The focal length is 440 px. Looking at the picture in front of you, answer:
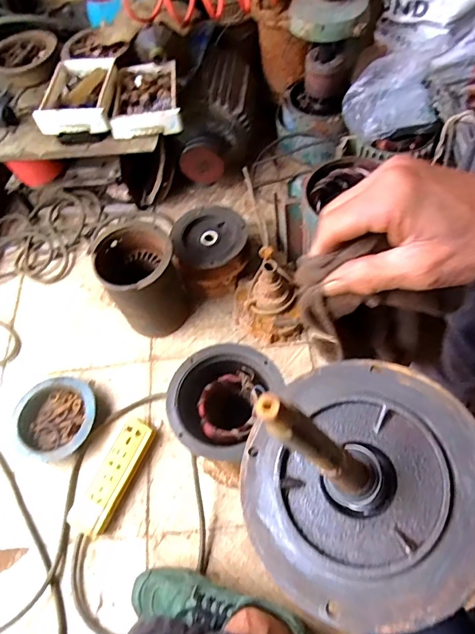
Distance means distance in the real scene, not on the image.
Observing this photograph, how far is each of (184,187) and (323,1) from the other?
471 millimetres

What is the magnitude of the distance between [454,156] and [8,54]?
3.222 ft

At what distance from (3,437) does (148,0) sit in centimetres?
93.9

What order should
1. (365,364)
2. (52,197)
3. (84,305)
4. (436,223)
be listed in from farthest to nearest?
(52,197) > (84,305) > (365,364) > (436,223)

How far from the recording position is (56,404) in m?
0.823

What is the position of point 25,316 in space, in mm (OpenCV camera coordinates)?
(-456, -2, 955)

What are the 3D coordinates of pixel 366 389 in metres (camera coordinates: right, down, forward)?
(0.081, 0.046, 0.279)

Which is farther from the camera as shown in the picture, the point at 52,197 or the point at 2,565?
the point at 52,197

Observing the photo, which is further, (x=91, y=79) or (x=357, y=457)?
(x=91, y=79)

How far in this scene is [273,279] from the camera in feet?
2.519

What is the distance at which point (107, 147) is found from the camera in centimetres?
83.6

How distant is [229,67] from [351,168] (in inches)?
17.67

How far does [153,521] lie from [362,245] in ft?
2.026

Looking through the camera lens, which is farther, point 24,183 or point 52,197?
point 52,197

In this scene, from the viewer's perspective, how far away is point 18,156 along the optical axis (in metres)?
0.872

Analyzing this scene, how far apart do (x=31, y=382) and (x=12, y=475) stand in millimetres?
176

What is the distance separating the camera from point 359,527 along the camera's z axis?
25.2 cm

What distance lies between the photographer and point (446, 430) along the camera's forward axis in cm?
25.1

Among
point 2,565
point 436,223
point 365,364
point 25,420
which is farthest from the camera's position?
point 25,420

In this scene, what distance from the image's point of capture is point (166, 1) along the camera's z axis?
81.9cm

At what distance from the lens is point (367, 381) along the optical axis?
281mm

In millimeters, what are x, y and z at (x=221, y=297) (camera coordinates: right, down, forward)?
(-33, -40, 911)

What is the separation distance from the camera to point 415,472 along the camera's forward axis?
0.251 metres
